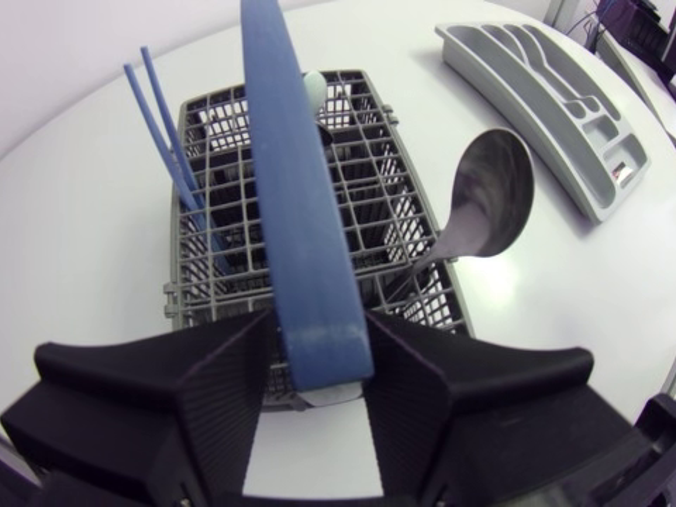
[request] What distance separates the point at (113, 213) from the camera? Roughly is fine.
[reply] In this image, the depth of the point at (113, 213) is roughly 0.30 m.
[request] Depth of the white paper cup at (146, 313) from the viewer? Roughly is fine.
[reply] No white paper cup in view, so I can't say.
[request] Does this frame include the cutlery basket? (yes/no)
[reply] yes
